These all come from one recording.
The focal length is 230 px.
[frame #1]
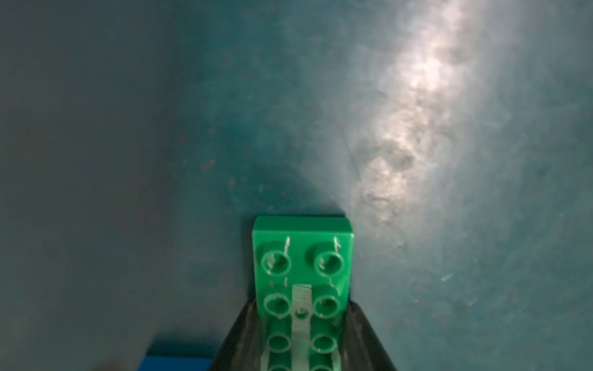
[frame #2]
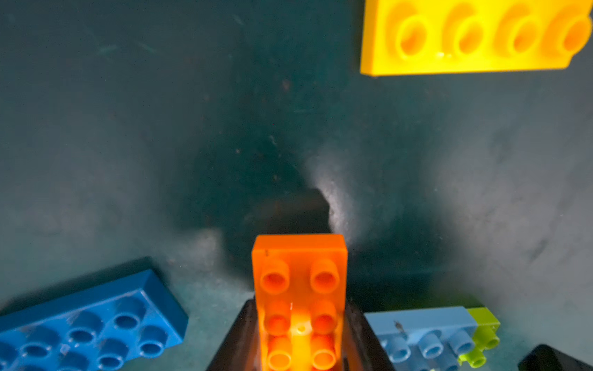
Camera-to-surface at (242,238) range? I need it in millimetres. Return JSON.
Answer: {"estimate_mm": 92}
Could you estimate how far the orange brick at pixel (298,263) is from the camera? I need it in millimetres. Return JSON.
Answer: {"estimate_mm": 77}
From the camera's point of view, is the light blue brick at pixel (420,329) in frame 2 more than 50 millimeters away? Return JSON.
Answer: {"estimate": true}
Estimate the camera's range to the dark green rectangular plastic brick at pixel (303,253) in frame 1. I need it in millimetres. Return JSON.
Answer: {"estimate_mm": 74}
